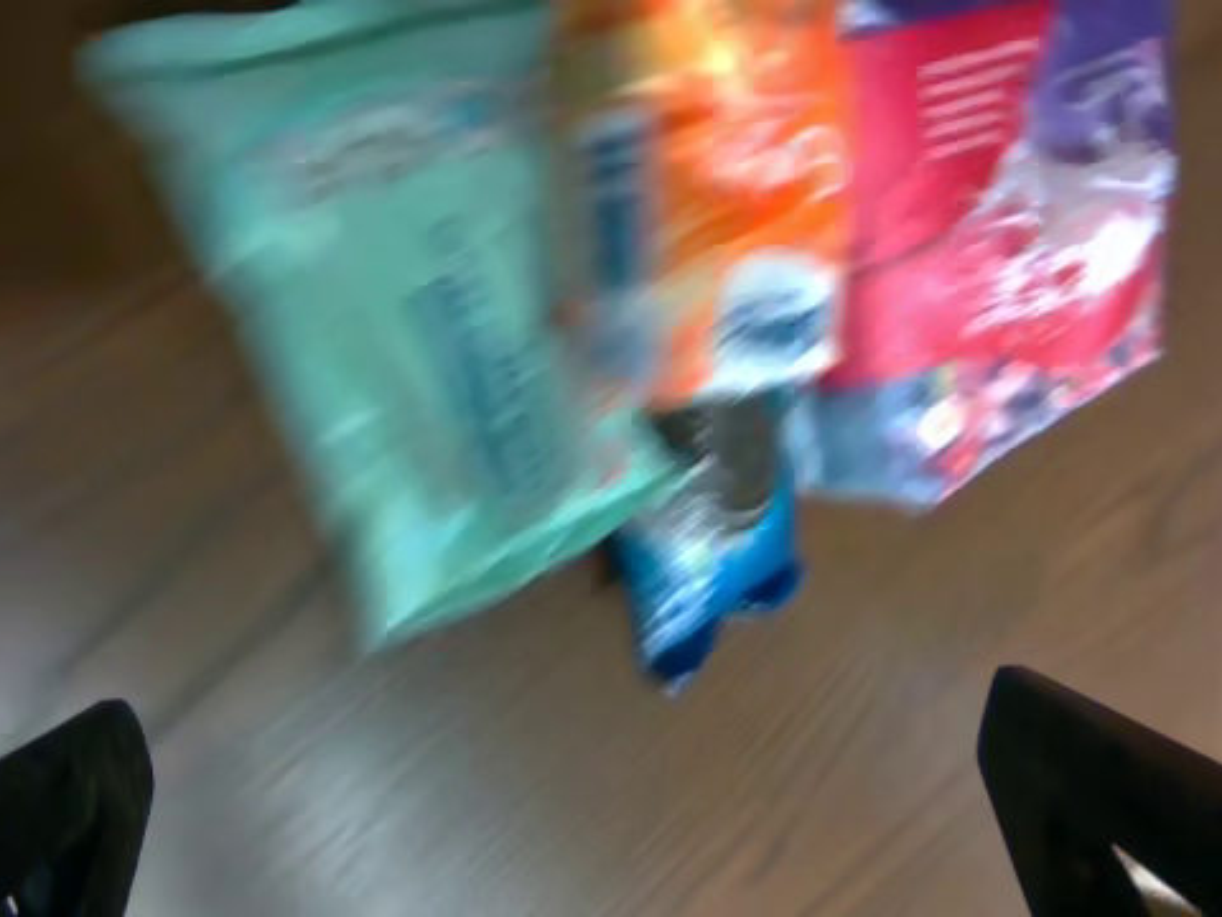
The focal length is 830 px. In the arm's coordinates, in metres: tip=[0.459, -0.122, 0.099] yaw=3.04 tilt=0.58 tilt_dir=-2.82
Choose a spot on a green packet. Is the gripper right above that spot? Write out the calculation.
Green packet: at (332, 123)
Spot straight below the gripper: (302, 528)
Error right in the image: about 0.001 m
Error up in the image: about 0.081 m
Image right, in the arm's axes = (cos(yaw), sin(yaw)) = (cos(3.04), sin(3.04)) = (-0.995, 0.101)
Image up, in the arm's axes = (-sin(yaw), cos(yaw)) = (-0.101, -0.995)
Move = error right * image right + error up * image up = 0.001 * (-0.995, 0.101) + 0.081 * (-0.101, -0.995) = (-0.009, -0.080) m
New position = tip + move = (0.459, -0.122) + (-0.009, -0.080) = (0.450, -0.202) m
Distance to move = sqrt((-0.009)^2 + (-0.080)^2) = 0.081 m
Lined up (within 0.02 m)? 0.081 >= 0.02, so no
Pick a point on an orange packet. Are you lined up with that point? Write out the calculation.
Orange packet: at (698, 80)
Spot straight below the gripper: (302, 528)
Error right in the image: about 0.059 m
Error up in the image: about 0.088 m
Image right, in the arm's axes = (cos(yaw), sin(yaw)) = (cos(3.04), sin(3.04)) = (-0.995, 0.101)
Image up, in the arm's axes = (-sin(yaw), cos(yaw)) = (-0.101, -0.995)
Move = error right * image right + error up * image up = 0.059 * (-0.995, 0.101) + 0.088 * (-0.101, -0.995) = (-0.068, -0.082) m
New position = tip + move = (0.459, -0.122) + (-0.068, -0.082) = (0.391, -0.204) m
Distance to move = sqrt((-0.068)^2 + (-0.082)^2) = 0.107 m
Lined up (within 0.02 m)? 0.107 >= 0.02, so no
